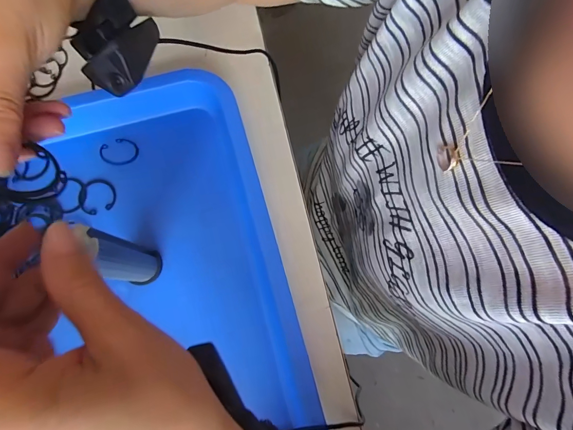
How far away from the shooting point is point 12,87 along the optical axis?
0.424 ft

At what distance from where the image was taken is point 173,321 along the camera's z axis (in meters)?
0.282

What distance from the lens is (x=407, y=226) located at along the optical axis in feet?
0.808

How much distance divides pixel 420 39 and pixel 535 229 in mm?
137

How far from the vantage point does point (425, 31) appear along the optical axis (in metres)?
0.221

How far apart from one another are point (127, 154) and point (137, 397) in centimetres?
26.3

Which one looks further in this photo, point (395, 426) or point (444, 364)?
point (395, 426)

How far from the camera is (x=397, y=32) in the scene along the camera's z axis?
0.232 metres

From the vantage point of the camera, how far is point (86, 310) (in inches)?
4.59

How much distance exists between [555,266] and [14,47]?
0.261 meters

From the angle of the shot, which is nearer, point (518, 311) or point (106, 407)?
point (106, 407)

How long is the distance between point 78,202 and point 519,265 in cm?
34.8

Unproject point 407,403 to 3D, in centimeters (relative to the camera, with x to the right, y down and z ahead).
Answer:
(36.0, 57.2, 104.3)

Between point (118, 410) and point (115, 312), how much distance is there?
0.034 metres

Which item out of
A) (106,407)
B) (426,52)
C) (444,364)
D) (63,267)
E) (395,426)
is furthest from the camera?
(395,426)

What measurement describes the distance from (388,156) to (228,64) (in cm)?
19.6

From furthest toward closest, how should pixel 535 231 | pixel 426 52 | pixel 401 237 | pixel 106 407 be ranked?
pixel 401 237 → pixel 426 52 → pixel 535 231 → pixel 106 407

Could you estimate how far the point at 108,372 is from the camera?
105 mm

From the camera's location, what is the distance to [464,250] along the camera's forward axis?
0.686 feet

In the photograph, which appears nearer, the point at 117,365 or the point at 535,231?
the point at 117,365

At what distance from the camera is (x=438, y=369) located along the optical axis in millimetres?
298

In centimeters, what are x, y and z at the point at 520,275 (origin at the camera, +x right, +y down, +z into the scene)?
(11.8, 3.1, 18.2)

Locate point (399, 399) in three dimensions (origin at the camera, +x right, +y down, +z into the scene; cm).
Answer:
(33.5, 56.2, 104.5)
